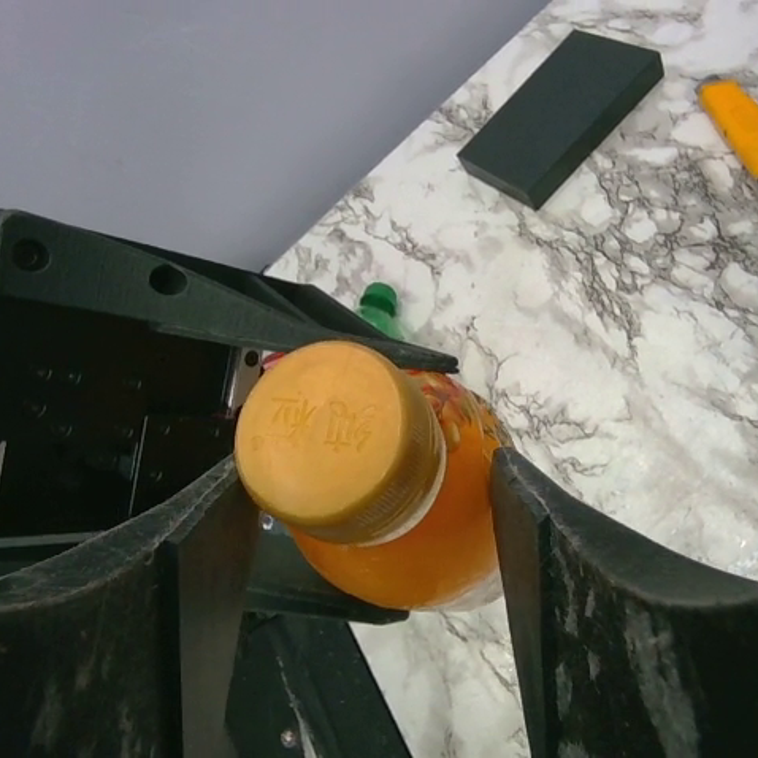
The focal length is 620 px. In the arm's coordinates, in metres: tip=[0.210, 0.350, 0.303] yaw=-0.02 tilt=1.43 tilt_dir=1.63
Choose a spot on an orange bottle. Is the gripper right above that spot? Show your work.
Orange bottle: at (368, 455)
Going straight down, the gripper lands at: (378, 463)
Gap right in the picture ≈ 0.014 m
Gap up in the picture ≈ -0.013 m
Picture right, in the arm's axes = (cos(yaw), sin(yaw)) = (cos(-0.02), sin(-0.02)) = (1.000, -0.020)
Picture up, in the arm's axes = (-sin(yaw), cos(yaw)) = (0.020, 1.000)
Move = gap right · picture right + gap up · picture up = 0.014 · (1.000, -0.020) + (-0.013) · (0.020, 1.000) = (0.014, -0.013) m
Target = tip + move = (0.210, 0.350) + (0.014, -0.013) = (0.224, 0.337) m
Length of the move = √(0.014² + (-0.013)²) = 0.019 m
Lined up (within 0.02 m)? 0.019 < 0.02, so yes
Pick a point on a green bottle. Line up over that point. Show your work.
Green bottle: at (378, 305)
Going straight down, the gripper lands at: (378, 463)
Gap right in the picture ≈ -0.157 m
Gap up in the picture ≈ 0.278 m
Picture right, in the arm's axes = (cos(yaw), sin(yaw)) = (cos(-0.02), sin(-0.02)) = (1.000, -0.020)
Picture up, in the arm's axes = (-sin(yaw), cos(yaw)) = (0.020, 1.000)
Move = gap right · picture right + gap up · picture up = -0.157 · (1.000, -0.020) + 0.278 · (0.020, 1.000) = (-0.151, 0.281) m
Target = tip + move = (0.210, 0.350) + (-0.151, 0.281) = (0.059, 0.631) m
Length of the move = √((-0.151)² + 0.281²) = 0.319 m
Lined up before moving (within 0.02 m)? 0.319 ≥ 0.02, so no
